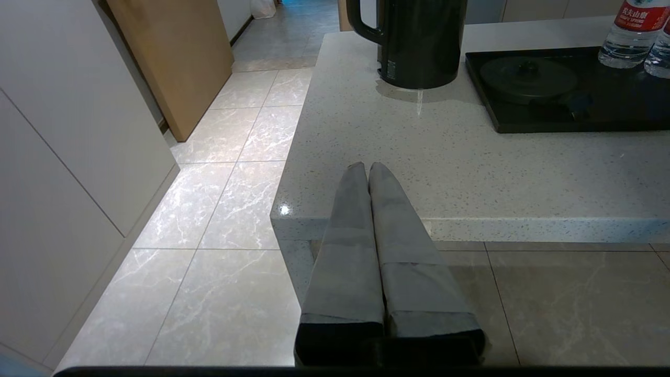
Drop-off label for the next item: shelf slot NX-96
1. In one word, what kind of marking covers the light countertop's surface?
Speckles
2. How far does the kettle at pixel <419, 41> lie from the point of view of this shot?
510 mm
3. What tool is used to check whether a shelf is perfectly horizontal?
a spirit level
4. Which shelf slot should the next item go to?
shelf slot NX-96
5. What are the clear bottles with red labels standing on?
a flat black tray
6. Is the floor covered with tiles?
Yes, the floor is covered with tiles.
7. For this image, determine the depth of the point at <588, 73>.
541 mm
8. Answer this for the image: the point at <166, 210> closer to the camera than the point at <451, 136>?
no
